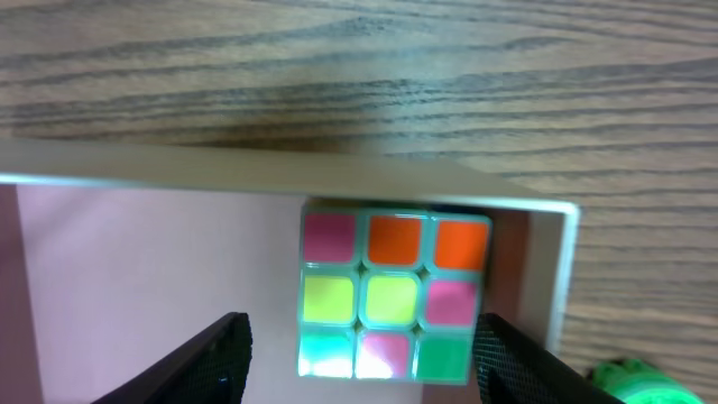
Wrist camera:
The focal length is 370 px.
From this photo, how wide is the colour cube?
I'd estimate 5 centimeters.

